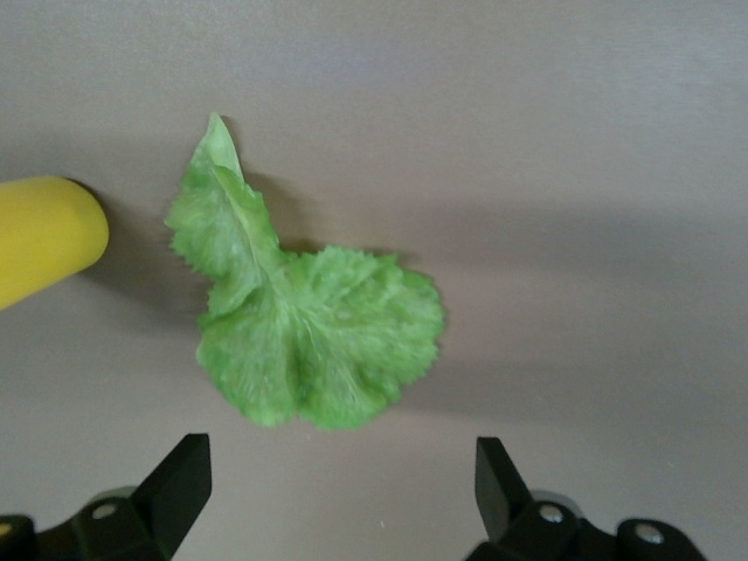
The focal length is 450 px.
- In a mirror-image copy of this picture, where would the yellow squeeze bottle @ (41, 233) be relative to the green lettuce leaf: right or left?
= right
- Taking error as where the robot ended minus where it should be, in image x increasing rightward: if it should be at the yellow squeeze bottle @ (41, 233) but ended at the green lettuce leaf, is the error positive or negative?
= positive
